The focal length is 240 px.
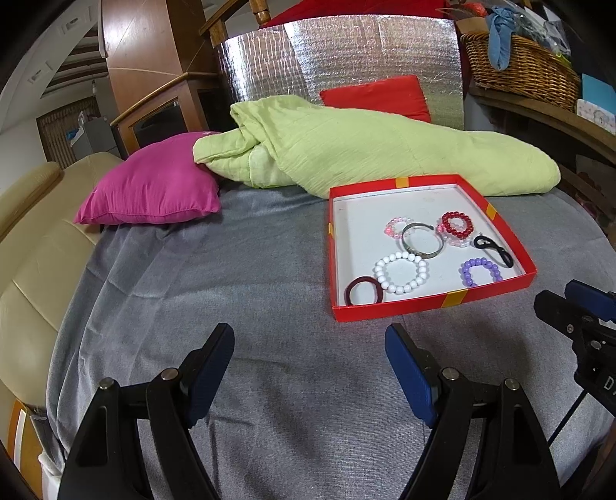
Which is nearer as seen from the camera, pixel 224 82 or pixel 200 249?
pixel 200 249

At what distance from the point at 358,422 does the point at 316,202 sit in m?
0.40

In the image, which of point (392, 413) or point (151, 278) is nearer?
point (392, 413)

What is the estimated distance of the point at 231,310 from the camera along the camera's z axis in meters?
0.29

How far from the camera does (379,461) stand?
0.14 meters

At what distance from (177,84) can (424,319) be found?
0.99 metres

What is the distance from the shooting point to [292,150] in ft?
1.28

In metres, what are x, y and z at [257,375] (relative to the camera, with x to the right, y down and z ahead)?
(-0.051, 0.114, 0.218)

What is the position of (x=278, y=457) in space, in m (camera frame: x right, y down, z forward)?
(-0.025, 0.169, 0.154)

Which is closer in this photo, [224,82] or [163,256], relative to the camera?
[163,256]

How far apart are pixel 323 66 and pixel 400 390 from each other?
104.0cm

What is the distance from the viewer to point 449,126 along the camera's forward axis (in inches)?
29.59

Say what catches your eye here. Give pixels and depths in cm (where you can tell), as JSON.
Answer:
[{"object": "silver bangle", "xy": [422, 242]}, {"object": "silver foil panel", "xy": [347, 58]}, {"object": "wicker basket", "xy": [520, 65]}, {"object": "red bead bracelet", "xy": [457, 224]}, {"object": "purple bead bracelet", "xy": [480, 271]}, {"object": "magenta pillow", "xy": [154, 189], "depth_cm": 42.8}]

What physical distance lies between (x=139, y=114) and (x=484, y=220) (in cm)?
115.9

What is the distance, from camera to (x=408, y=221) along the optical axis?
0.34 metres

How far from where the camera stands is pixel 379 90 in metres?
0.70

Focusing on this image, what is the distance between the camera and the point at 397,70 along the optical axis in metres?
0.67

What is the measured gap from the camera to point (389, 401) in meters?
0.17
